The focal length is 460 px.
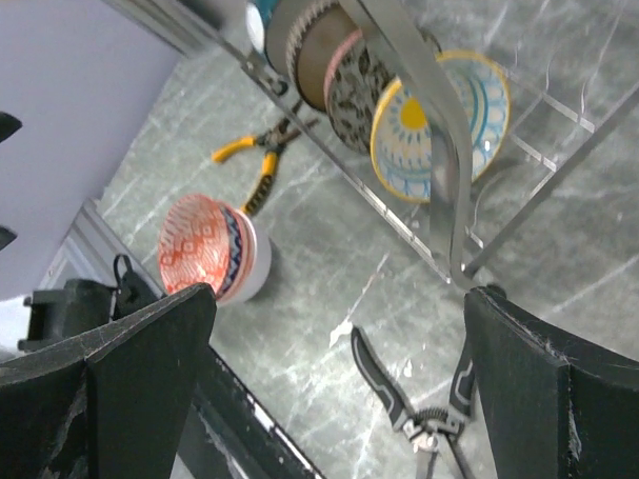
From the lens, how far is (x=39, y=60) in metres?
0.652

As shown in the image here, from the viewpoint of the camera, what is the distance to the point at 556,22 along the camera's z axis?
0.415 m

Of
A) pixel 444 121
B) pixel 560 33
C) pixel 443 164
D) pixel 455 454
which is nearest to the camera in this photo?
pixel 444 121

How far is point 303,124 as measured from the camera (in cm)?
55.4

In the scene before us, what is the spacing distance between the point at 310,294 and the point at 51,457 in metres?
0.433

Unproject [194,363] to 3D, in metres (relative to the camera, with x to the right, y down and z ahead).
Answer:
(-0.036, 0.036, 0.136)

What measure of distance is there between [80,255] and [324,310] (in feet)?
1.585

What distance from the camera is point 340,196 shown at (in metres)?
0.511

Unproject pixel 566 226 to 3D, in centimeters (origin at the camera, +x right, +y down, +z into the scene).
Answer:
(21.1, -1.1, 37.2)

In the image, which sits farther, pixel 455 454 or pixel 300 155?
pixel 300 155

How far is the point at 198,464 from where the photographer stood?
0.533 metres

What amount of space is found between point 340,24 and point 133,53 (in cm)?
45.4

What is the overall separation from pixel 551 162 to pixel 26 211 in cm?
75.1

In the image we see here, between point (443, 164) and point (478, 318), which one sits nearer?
point (478, 318)

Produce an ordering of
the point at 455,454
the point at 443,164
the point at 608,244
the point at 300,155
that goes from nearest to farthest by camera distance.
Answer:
the point at 443,164 < the point at 608,244 < the point at 455,454 < the point at 300,155

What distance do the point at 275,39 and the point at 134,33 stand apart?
0.374 meters

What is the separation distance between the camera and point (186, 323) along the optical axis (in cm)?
13.0

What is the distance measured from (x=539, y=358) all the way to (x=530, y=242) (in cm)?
33.4

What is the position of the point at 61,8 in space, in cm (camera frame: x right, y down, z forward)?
(-34.5, -31.0, 63.7)

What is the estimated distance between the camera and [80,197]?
788 millimetres

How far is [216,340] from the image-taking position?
1.860ft

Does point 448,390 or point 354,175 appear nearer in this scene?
point 448,390

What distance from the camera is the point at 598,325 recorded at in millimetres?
343
